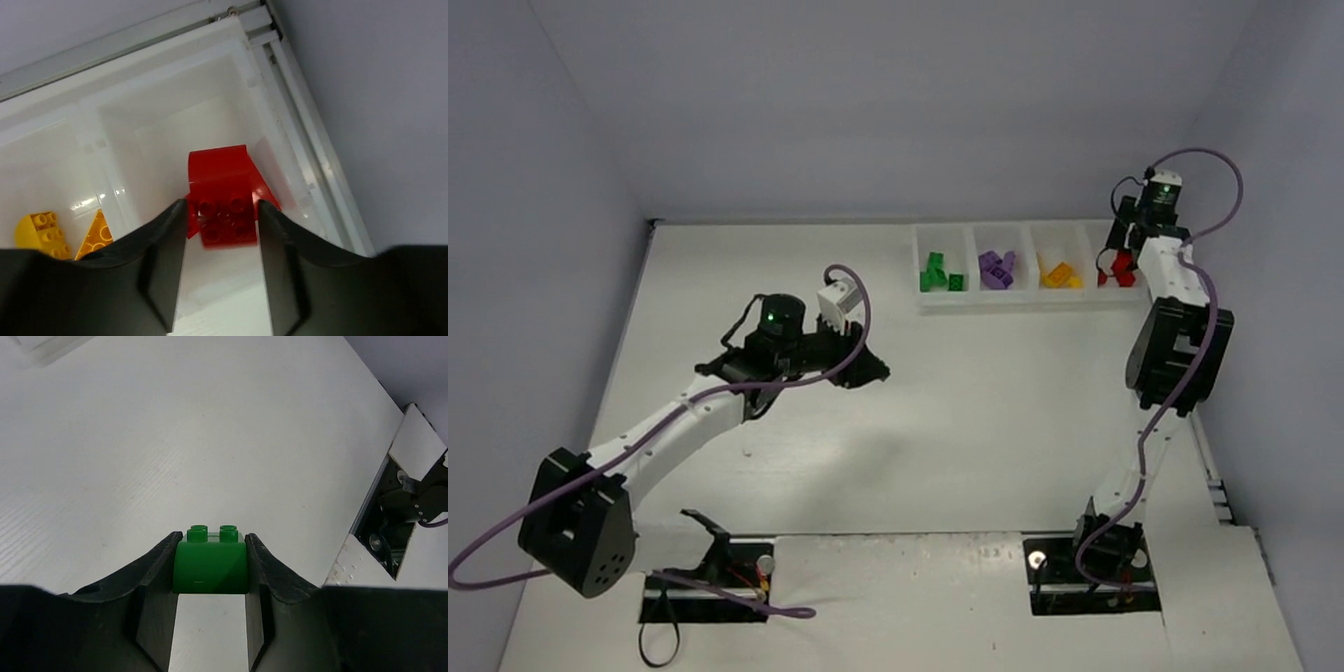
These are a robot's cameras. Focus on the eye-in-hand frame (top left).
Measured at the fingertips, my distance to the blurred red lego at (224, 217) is 8 millimeters.
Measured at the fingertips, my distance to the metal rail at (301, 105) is 168 millimeters.
